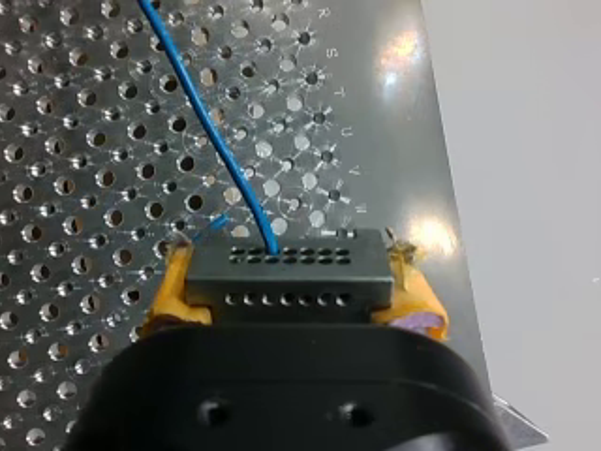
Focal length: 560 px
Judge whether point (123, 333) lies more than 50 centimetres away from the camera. no
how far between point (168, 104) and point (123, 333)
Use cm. Somewhere around 12 centimetres.
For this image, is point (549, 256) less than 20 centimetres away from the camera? no
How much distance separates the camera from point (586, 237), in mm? Maybe 307 millimetres.
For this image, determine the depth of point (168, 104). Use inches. 11 inches from the camera.
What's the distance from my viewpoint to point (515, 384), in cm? 31 centimetres, roughly.
